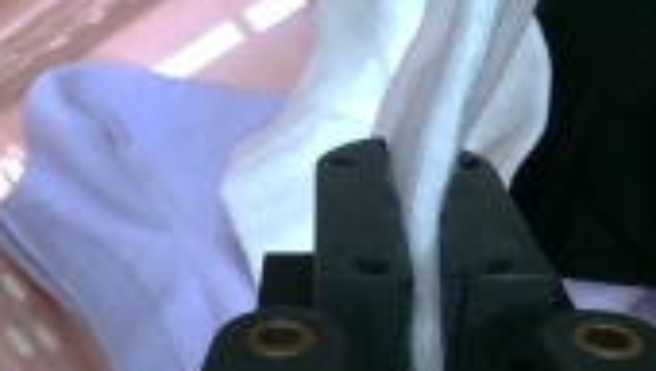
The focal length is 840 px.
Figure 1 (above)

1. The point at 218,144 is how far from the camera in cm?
23
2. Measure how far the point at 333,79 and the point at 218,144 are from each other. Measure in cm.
4
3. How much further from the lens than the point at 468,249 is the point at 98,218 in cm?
14
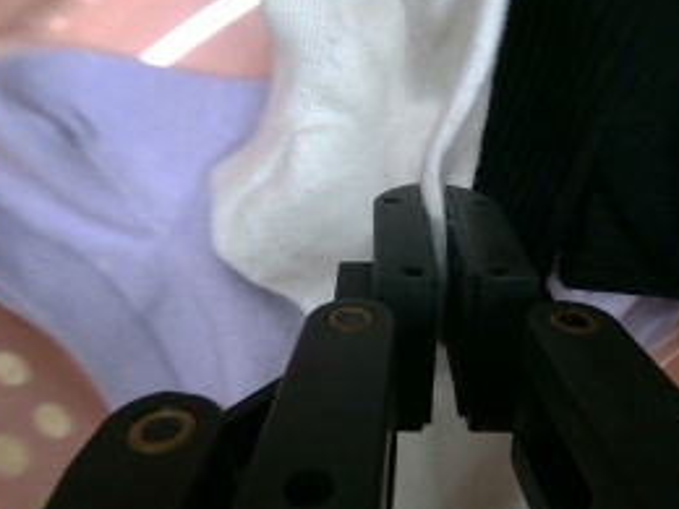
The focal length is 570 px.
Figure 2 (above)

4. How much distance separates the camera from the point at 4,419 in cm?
12
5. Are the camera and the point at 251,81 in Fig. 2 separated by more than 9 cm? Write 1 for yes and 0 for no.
1
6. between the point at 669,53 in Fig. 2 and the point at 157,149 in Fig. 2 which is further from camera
point at 157,149 in Fig. 2
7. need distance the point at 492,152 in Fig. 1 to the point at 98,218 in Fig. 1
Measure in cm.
11
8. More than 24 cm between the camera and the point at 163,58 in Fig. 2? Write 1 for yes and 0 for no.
0
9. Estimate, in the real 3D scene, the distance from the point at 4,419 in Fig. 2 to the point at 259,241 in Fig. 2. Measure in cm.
6
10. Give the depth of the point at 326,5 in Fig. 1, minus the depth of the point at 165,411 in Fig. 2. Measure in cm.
15
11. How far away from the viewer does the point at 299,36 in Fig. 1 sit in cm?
24
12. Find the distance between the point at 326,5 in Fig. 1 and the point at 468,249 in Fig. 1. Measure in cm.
14
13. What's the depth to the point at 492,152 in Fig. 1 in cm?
21
